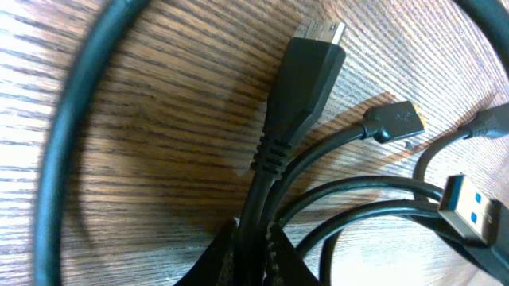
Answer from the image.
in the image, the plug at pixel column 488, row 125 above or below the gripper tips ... above
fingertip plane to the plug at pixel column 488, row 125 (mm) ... 92
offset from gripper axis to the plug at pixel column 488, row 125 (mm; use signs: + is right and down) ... +161, -6
